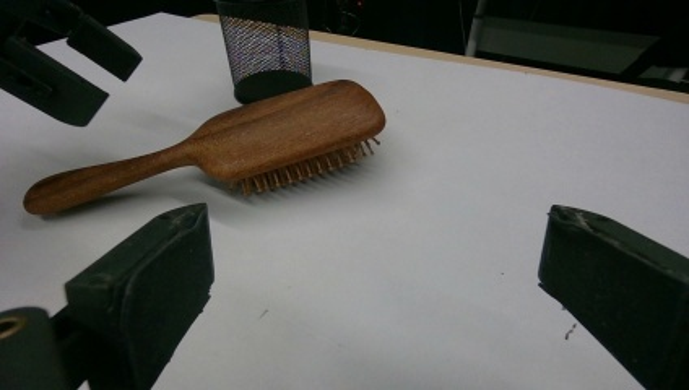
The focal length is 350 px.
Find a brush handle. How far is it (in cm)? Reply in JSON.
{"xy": [72, 187], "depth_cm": 22.0}
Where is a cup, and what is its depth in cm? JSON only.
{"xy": [264, 25], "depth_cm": 29.4}
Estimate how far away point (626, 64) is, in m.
1.371
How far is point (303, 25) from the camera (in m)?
0.316
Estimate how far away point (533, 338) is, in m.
0.168
